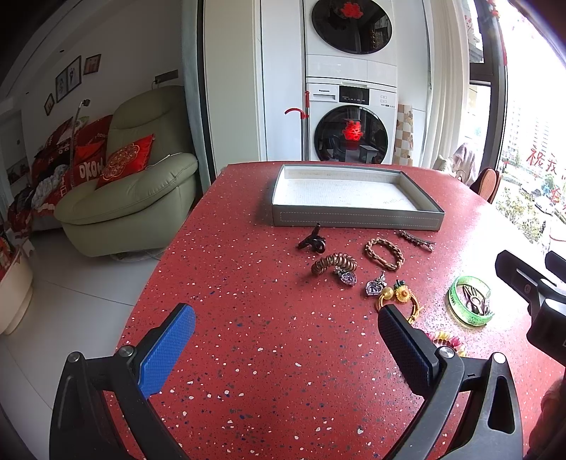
Quick one: depth of the spot at (118, 268)? I need it in centimetres. Leave out the unit. -> 104.8
Find the depth of the spot at (284, 234). I need it in centimetres. Leave out the unit. -> 31.6
Which is at less depth: the spot at (294, 70) or the spot at (349, 352)? -> spot at (349, 352)
What's the distance from my viewpoint to the spot at (318, 154)? I need it in centimetres. Leave out the unit. -> 131.9
Estimate depth: the spot at (394, 263). I need it in centimetres. Leave out the unit. -> 25.8
Please estimate how far the spot at (118, 268) lies from the spot at (284, 234). I need it in centimetres. Leave out the unit. -> 127.1
